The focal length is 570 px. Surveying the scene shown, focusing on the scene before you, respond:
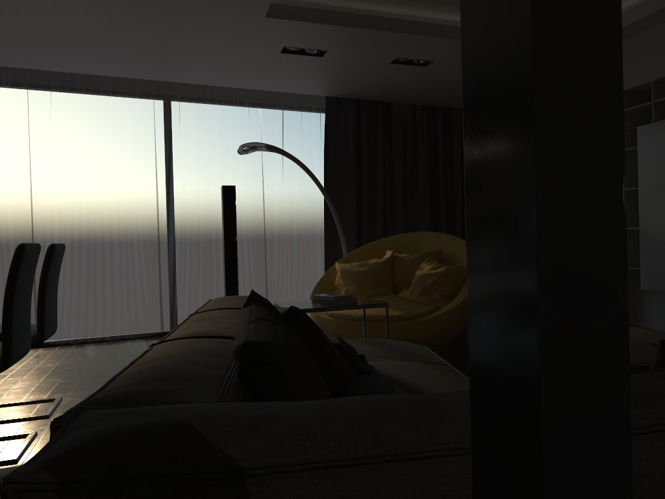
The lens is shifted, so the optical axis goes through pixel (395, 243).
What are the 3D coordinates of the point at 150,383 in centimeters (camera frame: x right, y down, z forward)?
(-46, 26, 107)

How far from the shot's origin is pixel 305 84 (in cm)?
570

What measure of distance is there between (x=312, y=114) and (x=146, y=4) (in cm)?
301

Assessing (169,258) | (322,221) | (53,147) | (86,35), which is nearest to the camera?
(86,35)

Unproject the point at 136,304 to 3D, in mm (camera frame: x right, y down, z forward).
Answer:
(-2628, 614, 5789)

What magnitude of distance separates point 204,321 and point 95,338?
14.3 ft

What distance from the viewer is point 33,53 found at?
4582 millimetres

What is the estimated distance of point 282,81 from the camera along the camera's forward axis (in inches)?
219

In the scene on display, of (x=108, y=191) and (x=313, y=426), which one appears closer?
(x=313, y=426)

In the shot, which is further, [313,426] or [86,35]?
[86,35]

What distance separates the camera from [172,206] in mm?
5913

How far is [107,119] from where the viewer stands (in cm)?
562

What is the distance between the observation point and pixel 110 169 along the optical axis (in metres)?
5.62

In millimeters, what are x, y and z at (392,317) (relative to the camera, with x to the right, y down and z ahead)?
(-21, 550, 4270)

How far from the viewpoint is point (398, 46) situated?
4.63 meters

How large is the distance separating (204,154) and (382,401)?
5741 millimetres

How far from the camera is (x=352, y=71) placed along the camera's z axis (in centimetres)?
530

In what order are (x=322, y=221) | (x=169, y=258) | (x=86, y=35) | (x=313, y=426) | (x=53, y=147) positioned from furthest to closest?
(x=322, y=221)
(x=169, y=258)
(x=53, y=147)
(x=86, y=35)
(x=313, y=426)

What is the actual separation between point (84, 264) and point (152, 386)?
520cm

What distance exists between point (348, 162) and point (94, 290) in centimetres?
290

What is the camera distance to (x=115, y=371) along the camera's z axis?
169 inches

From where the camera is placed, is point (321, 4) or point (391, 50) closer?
point (321, 4)

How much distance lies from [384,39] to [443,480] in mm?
4179
